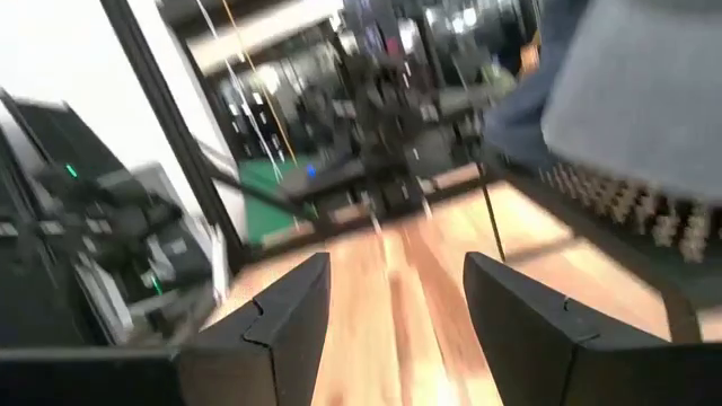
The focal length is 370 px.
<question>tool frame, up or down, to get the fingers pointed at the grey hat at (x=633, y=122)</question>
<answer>up</answer>
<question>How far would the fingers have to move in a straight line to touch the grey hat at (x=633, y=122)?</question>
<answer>roughly 147 millimeters</answer>
